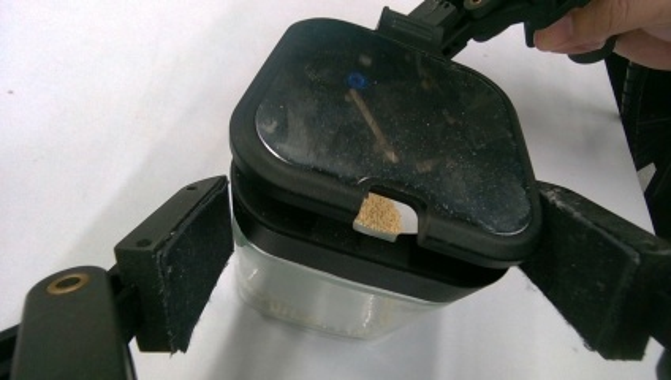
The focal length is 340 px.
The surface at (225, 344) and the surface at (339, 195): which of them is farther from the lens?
The surface at (225, 344) is farther.
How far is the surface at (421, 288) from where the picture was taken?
Somewhere near 3.3 in.
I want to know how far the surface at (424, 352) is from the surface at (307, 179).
Somewhere around 4.6 in.
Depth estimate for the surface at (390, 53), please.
About 3.7 in.
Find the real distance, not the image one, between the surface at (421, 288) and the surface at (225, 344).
Around 3.5 in, point to point.
